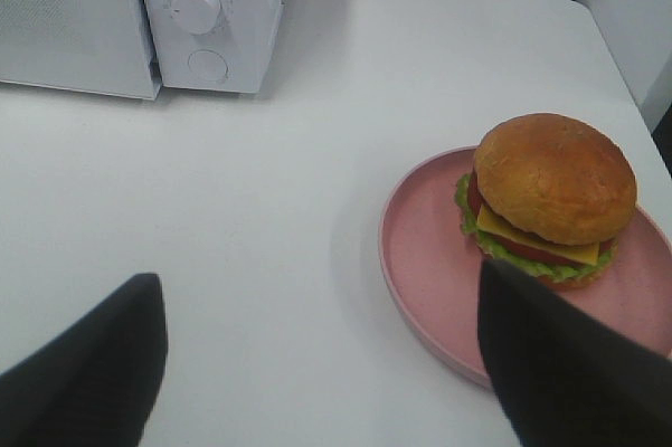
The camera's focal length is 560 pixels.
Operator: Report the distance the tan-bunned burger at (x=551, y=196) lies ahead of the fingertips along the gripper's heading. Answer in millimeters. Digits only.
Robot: 225
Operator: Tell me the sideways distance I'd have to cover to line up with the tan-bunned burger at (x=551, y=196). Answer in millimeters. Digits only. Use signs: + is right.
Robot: 149
